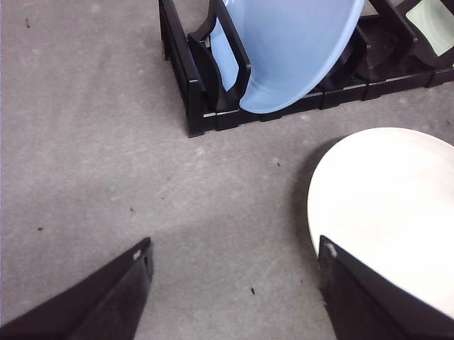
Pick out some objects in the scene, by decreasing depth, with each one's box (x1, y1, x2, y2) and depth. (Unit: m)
white plate: [406, 0, 454, 57], 0.403 m
black dish rack: [159, 0, 454, 137], 0.397 m
white plate: [308, 128, 454, 318], 0.322 m
light blue plate: [211, 0, 365, 113], 0.293 m

